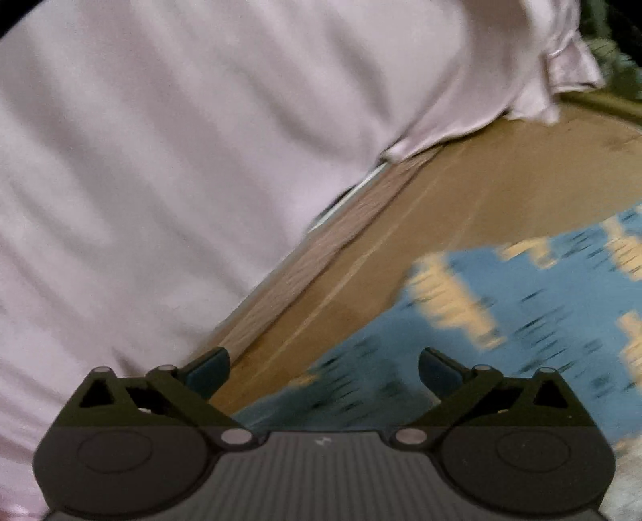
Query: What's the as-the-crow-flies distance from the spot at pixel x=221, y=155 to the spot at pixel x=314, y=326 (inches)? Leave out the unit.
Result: 7.0
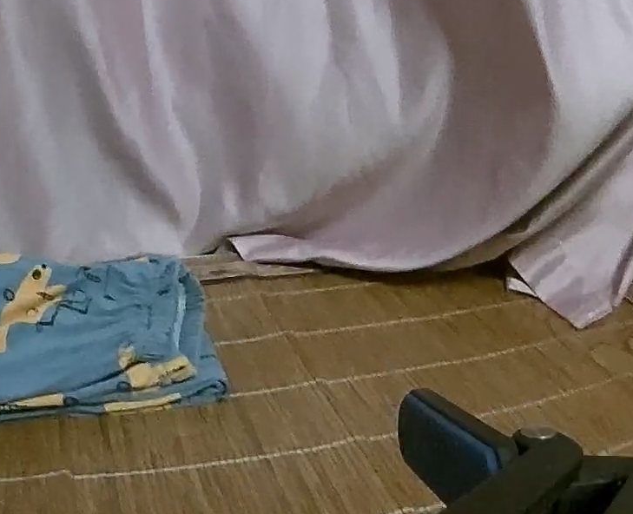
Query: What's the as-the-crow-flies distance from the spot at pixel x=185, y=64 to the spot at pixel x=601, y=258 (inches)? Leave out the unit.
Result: 14.9
